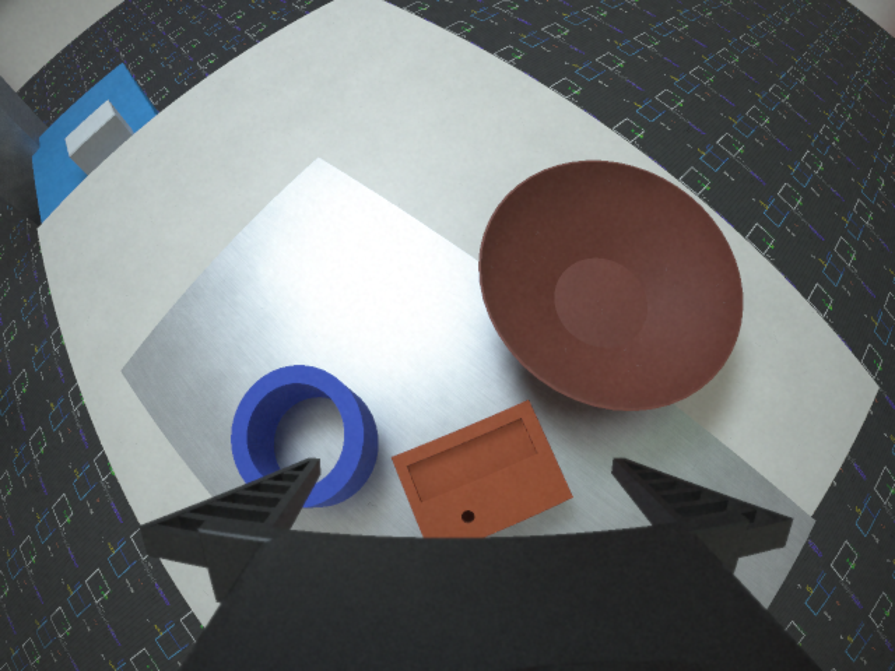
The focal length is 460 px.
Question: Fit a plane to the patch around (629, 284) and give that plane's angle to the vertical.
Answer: About 89°.

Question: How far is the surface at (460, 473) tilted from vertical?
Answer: About 90°.

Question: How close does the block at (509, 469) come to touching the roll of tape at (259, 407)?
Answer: About 1.6 cm.

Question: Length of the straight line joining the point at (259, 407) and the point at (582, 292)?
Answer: About 27.5 cm.

